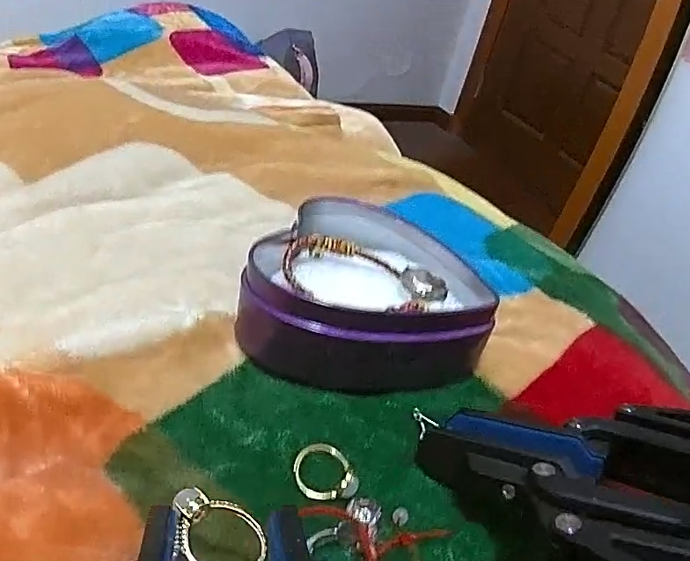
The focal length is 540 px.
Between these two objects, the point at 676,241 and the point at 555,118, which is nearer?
the point at 676,241

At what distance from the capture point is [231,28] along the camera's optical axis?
73.5 cm

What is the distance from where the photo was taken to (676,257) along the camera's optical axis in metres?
1.04

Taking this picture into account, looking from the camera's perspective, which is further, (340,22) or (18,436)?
(340,22)

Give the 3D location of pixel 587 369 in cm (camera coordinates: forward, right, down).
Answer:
(24.4, 12.0, 3.7)

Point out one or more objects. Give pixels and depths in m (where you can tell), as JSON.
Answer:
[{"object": "purple heart-shaped tin", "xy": [358, 341], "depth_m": 0.185}, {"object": "gold ring", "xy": [220, 536]}]

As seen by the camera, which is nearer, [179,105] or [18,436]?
[18,436]

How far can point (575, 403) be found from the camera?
22.4cm

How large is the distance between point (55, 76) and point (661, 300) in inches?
47.66

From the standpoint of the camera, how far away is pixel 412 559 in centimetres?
14.6

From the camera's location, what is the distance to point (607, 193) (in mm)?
1163

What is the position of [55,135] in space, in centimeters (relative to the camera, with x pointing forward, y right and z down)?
(28.2, -16.4, -9.4)

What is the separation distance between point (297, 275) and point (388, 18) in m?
1.89

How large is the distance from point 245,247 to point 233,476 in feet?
0.45

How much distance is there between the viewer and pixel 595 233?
1.22 m

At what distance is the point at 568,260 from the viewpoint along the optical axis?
37.9 cm

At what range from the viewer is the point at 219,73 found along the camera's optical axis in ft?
2.18

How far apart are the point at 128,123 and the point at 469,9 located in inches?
82.40
